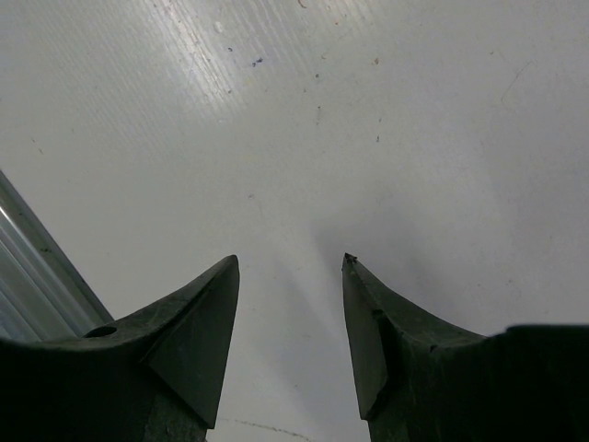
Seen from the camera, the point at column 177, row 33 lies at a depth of 195 millimetres.
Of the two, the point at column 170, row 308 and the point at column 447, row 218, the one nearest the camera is the point at column 170, row 308.
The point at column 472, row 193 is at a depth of 201 millimetres.
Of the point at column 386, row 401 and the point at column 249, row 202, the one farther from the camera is the point at column 249, row 202.
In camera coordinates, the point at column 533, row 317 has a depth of 218 millimetres.
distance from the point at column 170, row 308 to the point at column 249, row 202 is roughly 130 millimetres
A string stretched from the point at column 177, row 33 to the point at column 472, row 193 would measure 185 millimetres.
